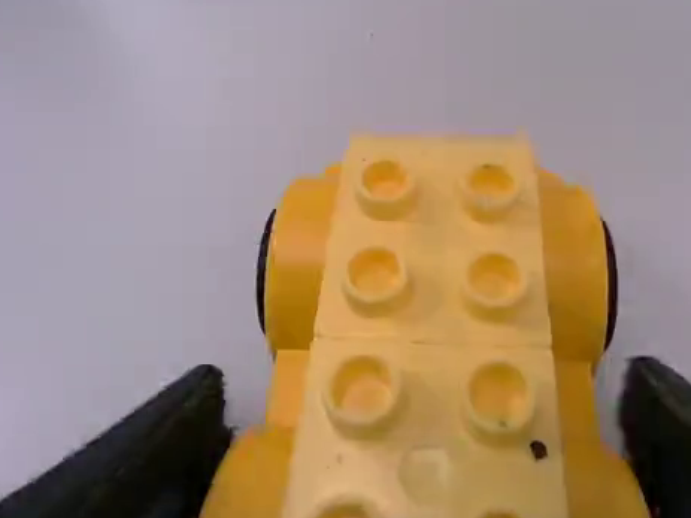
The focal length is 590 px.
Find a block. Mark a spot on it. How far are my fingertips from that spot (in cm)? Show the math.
Where the fingertips would meet: pixel (426, 394), depth: about 9.5 cm
Block: pixel (423, 438), depth: about 6.6 cm
Forward = object depth - fingertip depth = 6.6 - 9.5 = -2.9 cm
Right of the fingertips: about -0.1 cm
Down from the fingertips: about -0.5 cm
Straight-line distance = sqrt(forward^2 + right^2 + down^2) = sqrt((-2.9)^2 + (-0.1)^2 + (-0.5)^2) = 2.9 cm
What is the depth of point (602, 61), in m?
0.172
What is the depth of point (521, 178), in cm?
9.0
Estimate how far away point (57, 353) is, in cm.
11.7
